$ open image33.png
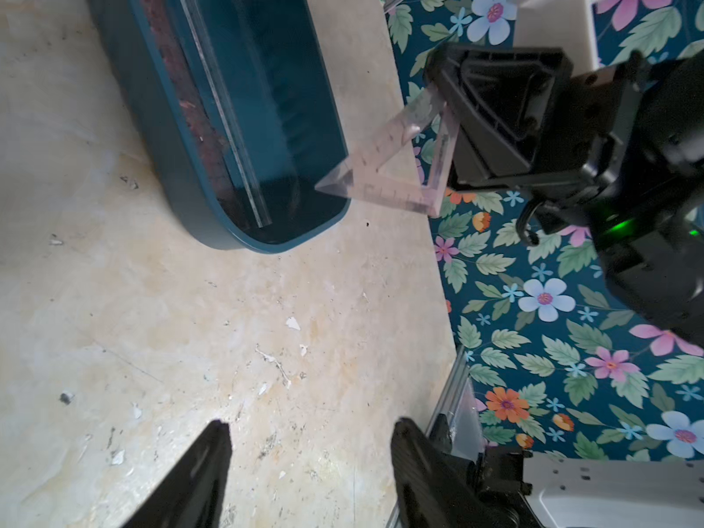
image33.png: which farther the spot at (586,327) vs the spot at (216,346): spot at (586,327)
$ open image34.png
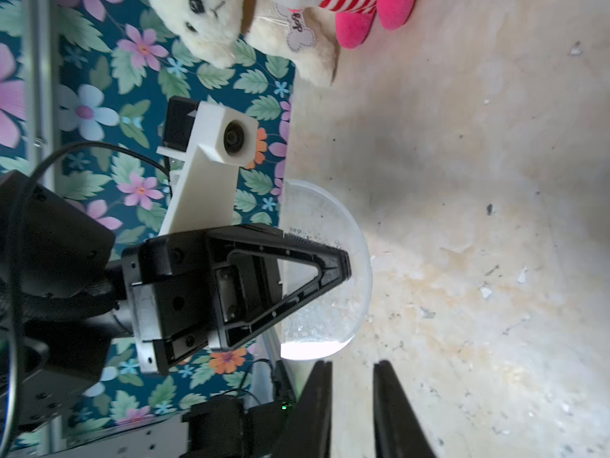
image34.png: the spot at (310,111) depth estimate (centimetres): 42.4
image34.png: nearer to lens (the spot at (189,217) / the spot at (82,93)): spot at (189,217)
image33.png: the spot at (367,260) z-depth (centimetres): 43.4
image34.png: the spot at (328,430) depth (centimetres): 8.6
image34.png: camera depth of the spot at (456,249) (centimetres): 16.4
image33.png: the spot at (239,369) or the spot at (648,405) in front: spot at (239,369)
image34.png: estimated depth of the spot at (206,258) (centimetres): 14.9
